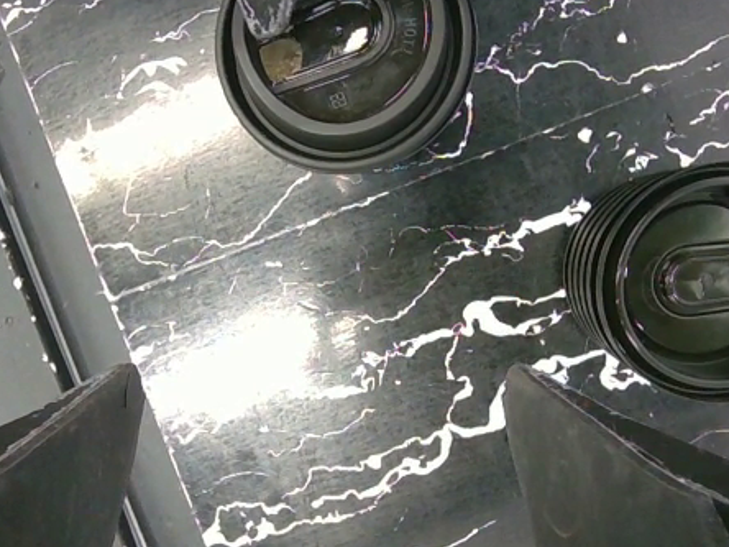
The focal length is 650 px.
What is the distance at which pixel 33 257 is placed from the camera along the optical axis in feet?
1.120

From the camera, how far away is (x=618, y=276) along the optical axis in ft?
0.804

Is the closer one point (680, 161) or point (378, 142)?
point (378, 142)

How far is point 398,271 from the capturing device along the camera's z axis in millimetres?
328

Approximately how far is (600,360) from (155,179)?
0.803 ft

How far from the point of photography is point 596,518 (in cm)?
9.9

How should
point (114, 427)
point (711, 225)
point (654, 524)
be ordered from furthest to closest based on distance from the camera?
point (711, 225)
point (114, 427)
point (654, 524)

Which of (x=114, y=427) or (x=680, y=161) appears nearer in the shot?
(x=114, y=427)

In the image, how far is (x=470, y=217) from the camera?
1.067 feet

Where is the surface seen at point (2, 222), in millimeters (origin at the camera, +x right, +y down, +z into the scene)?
(-198, -28, 339)

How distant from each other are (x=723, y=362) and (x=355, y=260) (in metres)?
0.167

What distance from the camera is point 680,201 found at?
25.0 cm

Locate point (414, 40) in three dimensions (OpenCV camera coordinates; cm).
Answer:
(1.6, -7.6, 21.4)

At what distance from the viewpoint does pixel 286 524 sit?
1.095 feet

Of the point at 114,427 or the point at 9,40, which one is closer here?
the point at 114,427

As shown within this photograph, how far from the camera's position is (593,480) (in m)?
0.101

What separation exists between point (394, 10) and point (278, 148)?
0.059 m

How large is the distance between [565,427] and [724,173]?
0.576 ft

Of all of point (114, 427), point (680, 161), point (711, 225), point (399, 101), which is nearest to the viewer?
point (114, 427)

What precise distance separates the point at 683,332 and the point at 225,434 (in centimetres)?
22.2

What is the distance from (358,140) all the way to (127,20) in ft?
0.612

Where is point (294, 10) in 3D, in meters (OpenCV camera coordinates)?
(-0.024, -0.088, 0.217)

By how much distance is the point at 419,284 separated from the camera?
327 mm
